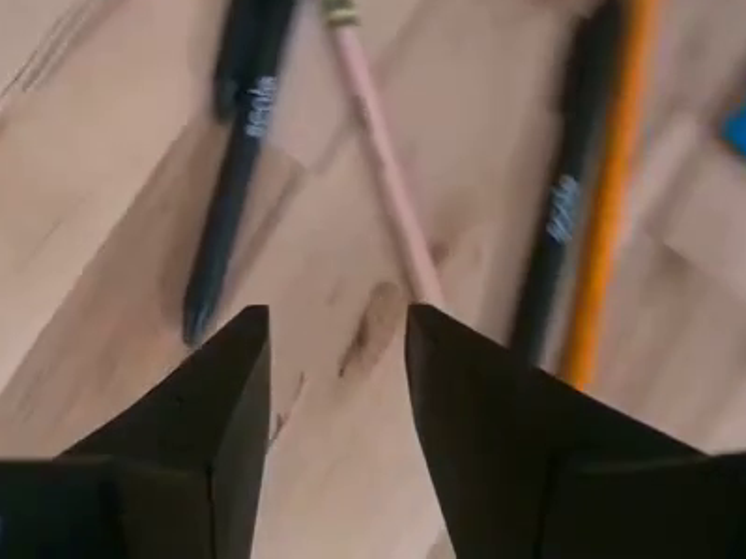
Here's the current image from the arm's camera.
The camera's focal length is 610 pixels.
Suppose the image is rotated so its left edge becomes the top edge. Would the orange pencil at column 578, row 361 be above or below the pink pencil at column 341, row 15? below
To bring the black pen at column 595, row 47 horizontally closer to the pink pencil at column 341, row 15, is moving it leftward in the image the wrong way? no
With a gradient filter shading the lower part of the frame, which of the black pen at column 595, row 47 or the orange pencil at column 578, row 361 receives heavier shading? the orange pencil
